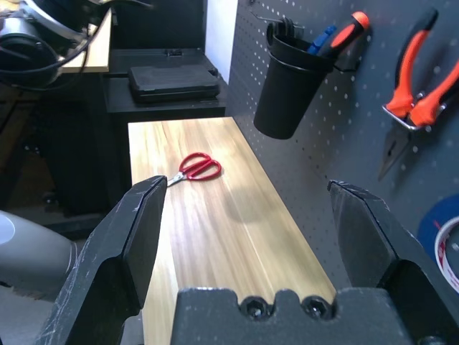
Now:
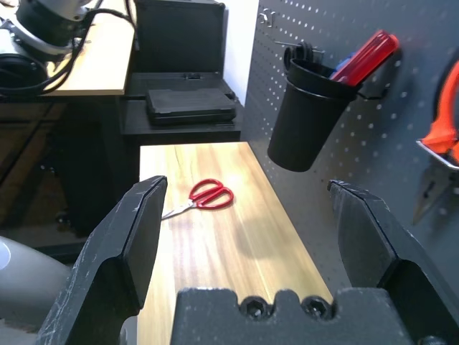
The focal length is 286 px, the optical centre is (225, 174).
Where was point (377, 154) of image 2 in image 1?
[351, 122]
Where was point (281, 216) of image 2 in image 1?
[266, 185]
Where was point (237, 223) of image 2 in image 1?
[225, 192]
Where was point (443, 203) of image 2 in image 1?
[403, 160]
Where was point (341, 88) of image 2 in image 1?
[320, 62]
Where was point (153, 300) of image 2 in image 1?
hidden
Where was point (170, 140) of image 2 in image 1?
[155, 118]
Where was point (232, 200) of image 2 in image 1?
[220, 172]
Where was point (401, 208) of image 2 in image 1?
[370, 168]
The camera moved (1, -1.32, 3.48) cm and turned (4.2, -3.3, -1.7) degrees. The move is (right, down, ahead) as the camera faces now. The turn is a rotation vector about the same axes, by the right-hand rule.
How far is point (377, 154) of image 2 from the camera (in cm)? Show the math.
Same point in image 1: (351, 122)
Lens distortion: small
Without the rotation = (351, 122) rotated by (-4.2, 3.3, 1.7) degrees = (371, 146)
Parallax in y = 146 − 154 = -8 px, too small to triangulate
Estimated depth ≈ 33.7 cm
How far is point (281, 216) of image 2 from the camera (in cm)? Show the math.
Same point in image 1: (266, 185)
Lens distortion: small
Without the rotation = (266, 185) rotated by (-4.2, 3.3, 1.7) degrees = (283, 208)
Parallax in y = 208 − 216 = -8 px, too small to triangulate
Estimated depth ≈ 58.1 cm
